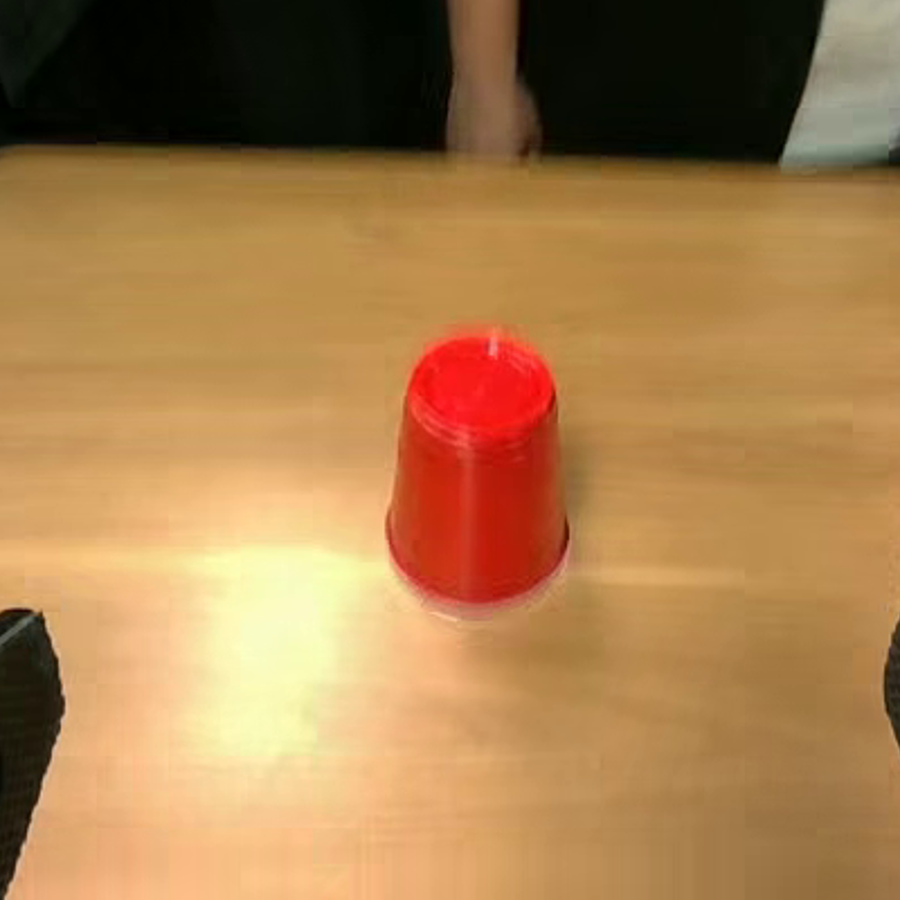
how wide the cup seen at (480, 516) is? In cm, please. about 7.1 centimetres
